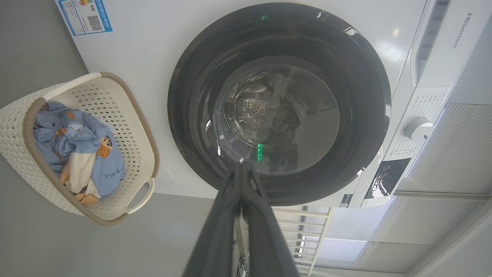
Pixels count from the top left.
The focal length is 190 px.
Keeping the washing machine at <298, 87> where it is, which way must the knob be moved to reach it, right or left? Left.
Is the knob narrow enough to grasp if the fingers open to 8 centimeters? Yes.
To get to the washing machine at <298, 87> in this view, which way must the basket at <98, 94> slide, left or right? Right.
